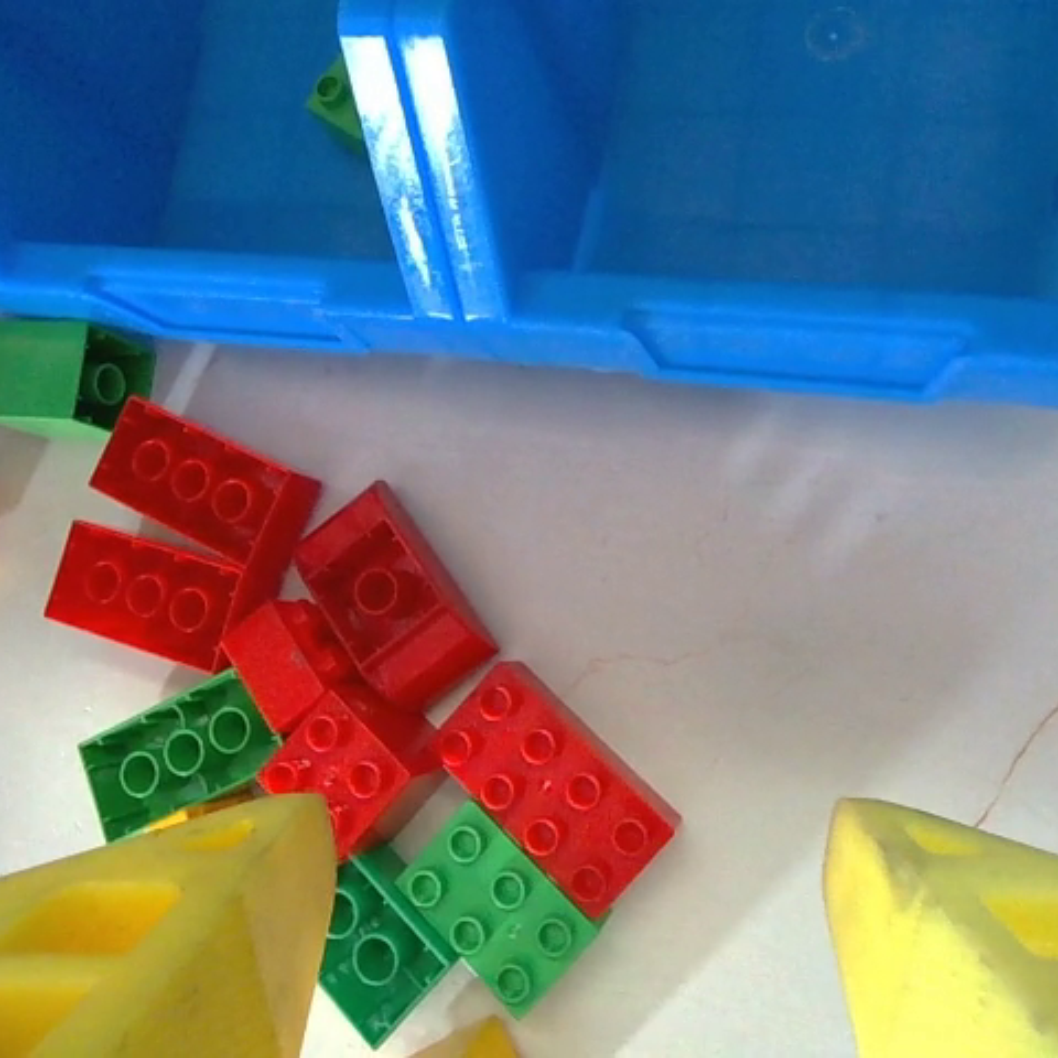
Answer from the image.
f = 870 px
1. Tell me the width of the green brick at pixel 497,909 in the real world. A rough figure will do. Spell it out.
thirty millimetres
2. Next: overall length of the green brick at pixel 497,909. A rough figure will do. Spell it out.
forty-seven millimetres
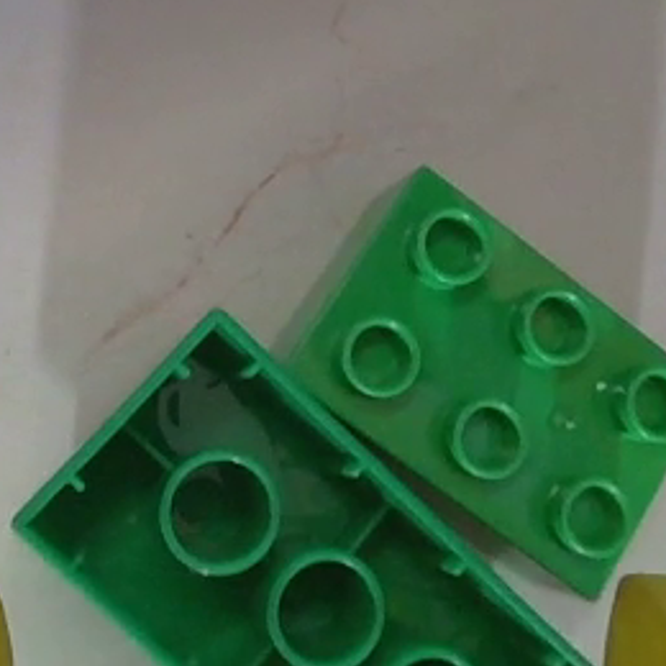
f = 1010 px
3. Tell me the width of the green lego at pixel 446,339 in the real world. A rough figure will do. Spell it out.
thirty millimetres
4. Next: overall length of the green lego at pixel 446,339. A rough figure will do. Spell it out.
forty-eight millimetres
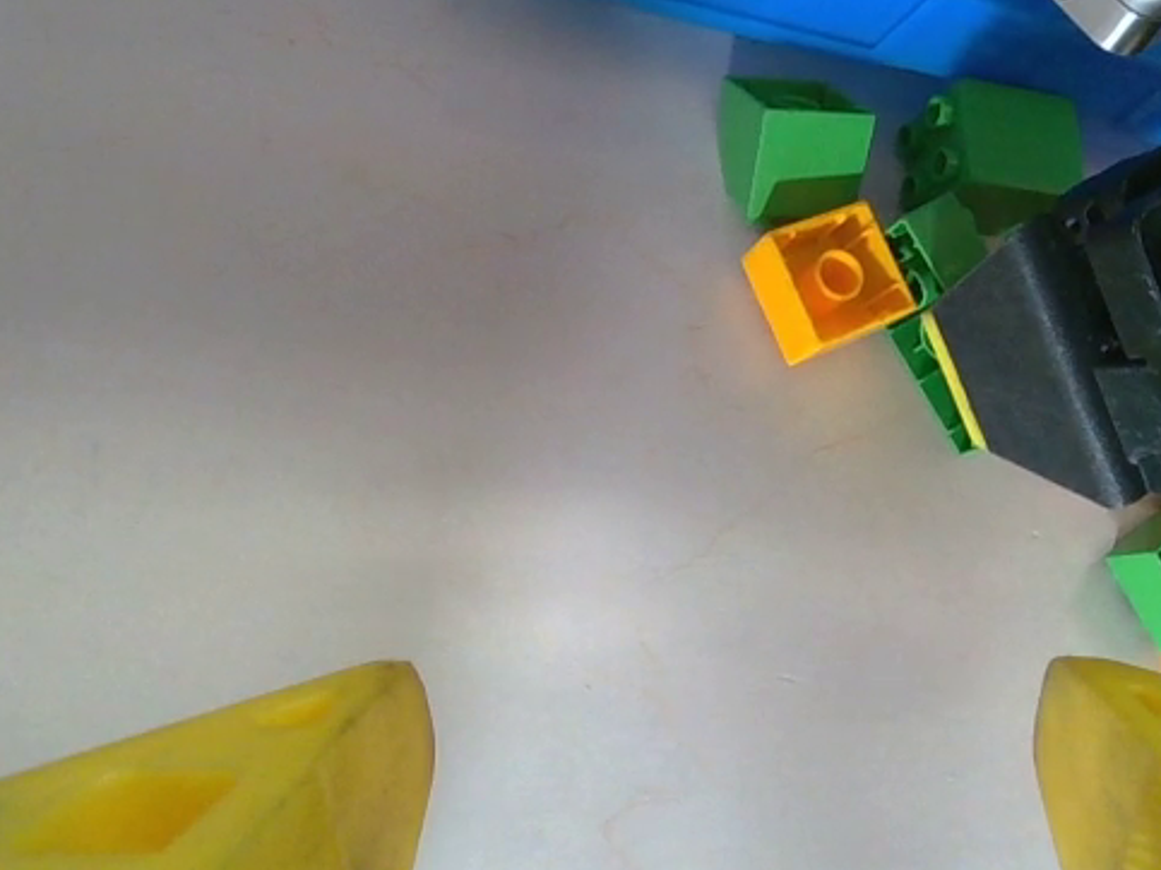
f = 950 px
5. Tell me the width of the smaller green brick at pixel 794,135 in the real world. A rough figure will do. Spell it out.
forty millimetres
